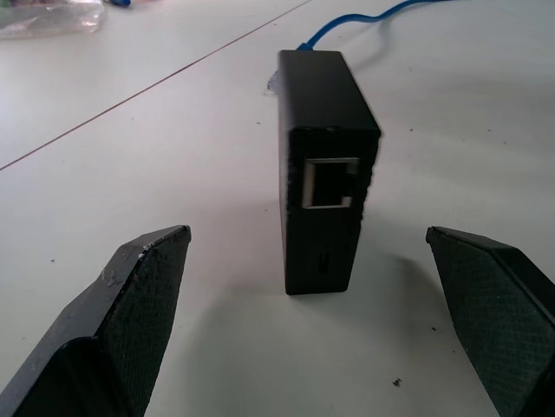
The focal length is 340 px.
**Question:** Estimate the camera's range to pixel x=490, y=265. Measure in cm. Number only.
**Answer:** 7.3

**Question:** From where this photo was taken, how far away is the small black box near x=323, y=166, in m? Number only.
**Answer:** 0.075

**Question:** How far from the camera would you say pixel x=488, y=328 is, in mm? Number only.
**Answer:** 73

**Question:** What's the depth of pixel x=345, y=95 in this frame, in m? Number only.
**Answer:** 0.080

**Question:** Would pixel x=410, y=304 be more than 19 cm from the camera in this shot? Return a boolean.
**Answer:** False

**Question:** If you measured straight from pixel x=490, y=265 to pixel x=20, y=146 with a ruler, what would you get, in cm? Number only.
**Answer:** 21.4

